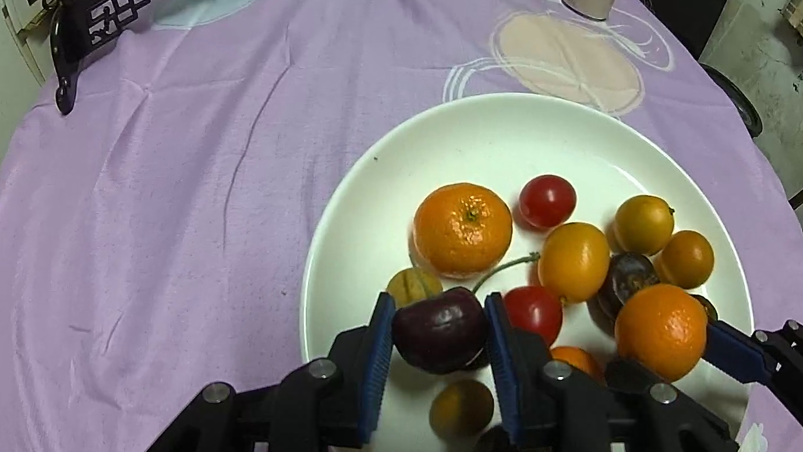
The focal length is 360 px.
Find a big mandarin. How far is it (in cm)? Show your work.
Location: (463, 229)
Edges: (413, 220), (510, 242)
Size in the image = sqrt((510 - 413)^2 + (242 - 220)^2) = 99 px
Actual size ≈ 4.5 cm
Distance from the camera = focal length * actual size / size in the image = 360 * 4.5 / 99 = 16.4 cm
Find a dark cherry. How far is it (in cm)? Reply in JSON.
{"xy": [441, 336], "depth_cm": 10.4}
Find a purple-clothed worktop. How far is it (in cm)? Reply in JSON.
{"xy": [175, 168], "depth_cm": 18.3}
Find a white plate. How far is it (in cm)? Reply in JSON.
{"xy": [343, 214], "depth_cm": 15.3}
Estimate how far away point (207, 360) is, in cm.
13.4
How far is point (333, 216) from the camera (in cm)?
14.9
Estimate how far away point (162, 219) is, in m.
0.164
